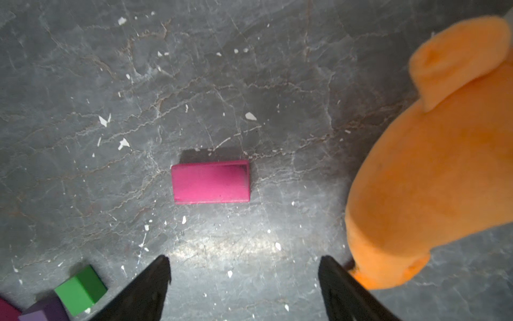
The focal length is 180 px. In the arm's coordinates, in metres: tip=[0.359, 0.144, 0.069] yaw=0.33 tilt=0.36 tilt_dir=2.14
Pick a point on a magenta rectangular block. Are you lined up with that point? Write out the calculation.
Magenta rectangular block: pixel (203, 182)
Where the gripper would land: (255, 215)
Offset right in the picture ≈ -0.039 m
Offset up in the picture ≈ 0.029 m
Picture right, in the arm's axes = (cos(yaw), sin(yaw)) = (cos(0.33), sin(0.33)) = (0.946, 0.324)
Picture up, in the arm's axes = (-sin(yaw), cos(yaw)) = (-0.324, 0.946)
Move = offset right × picture right + offset up × picture up = -0.039 × (0.946, 0.324) + 0.029 × (-0.324, 0.946) = (-0.046, 0.015) m
New position = tip + move = (0.359, 0.144) + (-0.046, 0.015) = (0.313, 0.159) m
Length of the move = √((-0.046)² + 0.015²) = 0.048 m
Lined up (within 0.02 m)? 0.048 ≥ 0.02, so no
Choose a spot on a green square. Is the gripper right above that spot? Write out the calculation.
Green square: pixel (82, 290)
Where the gripper would land: (255, 215)
Offset right in the picture ≈ -0.156 m
Offset up in the picture ≈ -0.068 m
Picture right, in the arm's axes = (cos(yaw), sin(yaw)) = (cos(0.33), sin(0.33)) = (0.946, 0.324)
Picture up, in the arm's axes = (-sin(yaw), cos(yaw)) = (-0.324, 0.946)
Move = offset right × picture right + offset up × picture up = -0.156 × (0.946, 0.324) + (-0.068) × (-0.324, 0.946) = (-0.126, -0.115) m
New position = tip + move = (0.359, 0.144) + (-0.126, -0.115) = (0.233, 0.029) m
Length of the move = √((-0.126)² + (-0.115)²) = 0.171 m
Lined up (within 0.02 m)? 0.171 ≥ 0.02, so no
